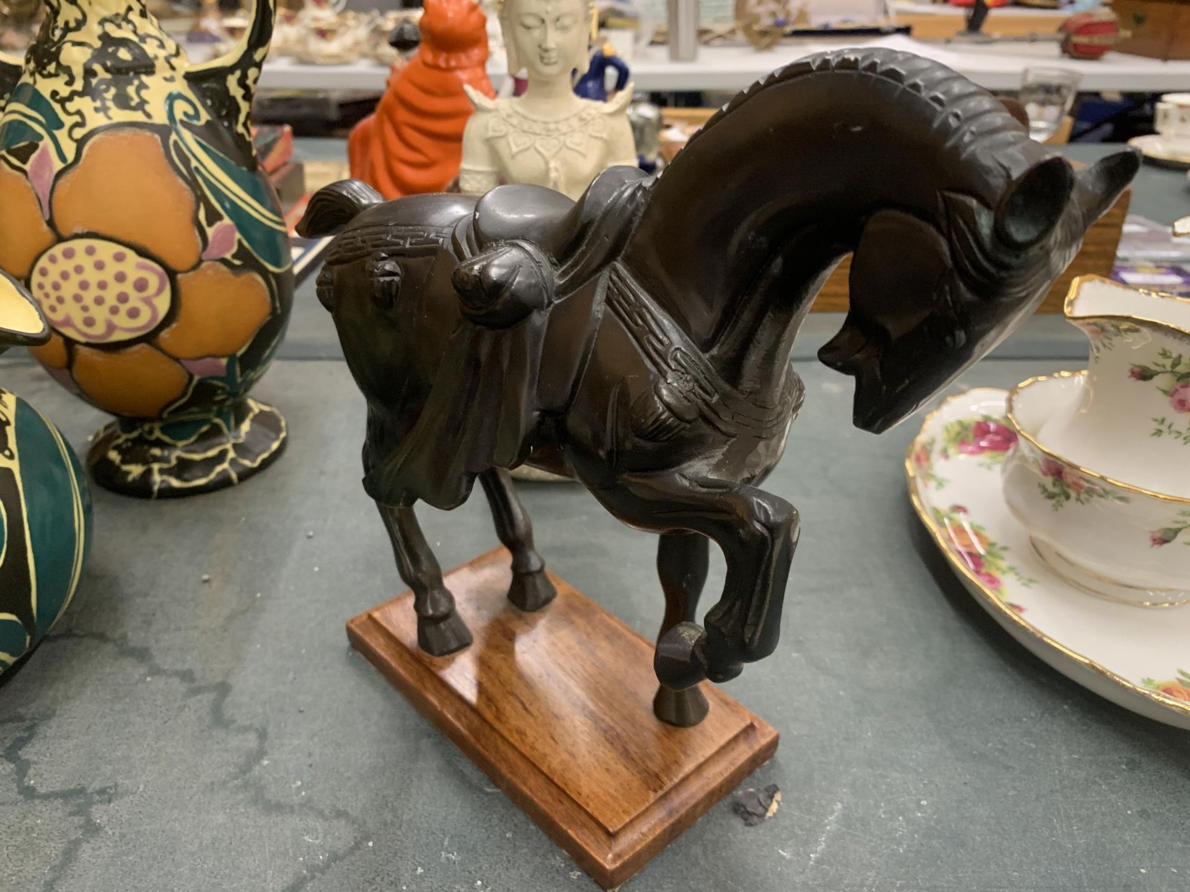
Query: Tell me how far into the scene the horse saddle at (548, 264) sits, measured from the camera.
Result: 0.363 meters
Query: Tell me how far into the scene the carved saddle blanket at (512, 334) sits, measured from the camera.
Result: 0.360 meters
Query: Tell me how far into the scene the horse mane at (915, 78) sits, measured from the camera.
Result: 0.290 meters
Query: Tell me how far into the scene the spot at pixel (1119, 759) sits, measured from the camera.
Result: 0.472 meters
